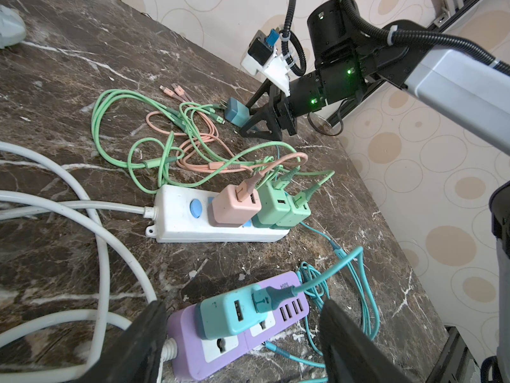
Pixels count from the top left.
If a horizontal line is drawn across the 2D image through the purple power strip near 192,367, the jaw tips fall above it.
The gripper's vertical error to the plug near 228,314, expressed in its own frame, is 5.0 centimeters down.
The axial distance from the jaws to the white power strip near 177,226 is 11.2 centimeters.
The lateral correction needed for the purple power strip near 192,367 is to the left.
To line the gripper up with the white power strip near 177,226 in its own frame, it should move 6.0 centimeters to the left and 3.5 centimeters down.
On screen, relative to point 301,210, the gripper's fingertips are lower.
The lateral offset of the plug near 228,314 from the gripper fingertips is 0.8 centimeters to the left.
